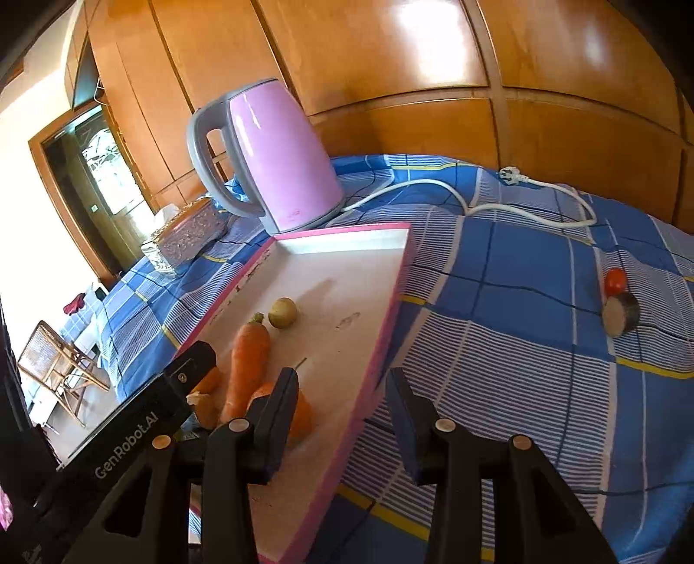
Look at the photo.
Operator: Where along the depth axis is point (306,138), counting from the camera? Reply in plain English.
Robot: Along the camera's viewing axis, point (306,138) is 32.1 cm out.
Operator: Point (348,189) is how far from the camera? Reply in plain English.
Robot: The camera is separated from point (348,189) by 45.2 cm.
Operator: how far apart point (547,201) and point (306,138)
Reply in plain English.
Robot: The distance separating point (547,201) and point (306,138) is roughly 34.5 cm.
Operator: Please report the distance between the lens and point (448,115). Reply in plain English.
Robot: The distance from the camera to point (448,115) comes out to 33.5 cm.
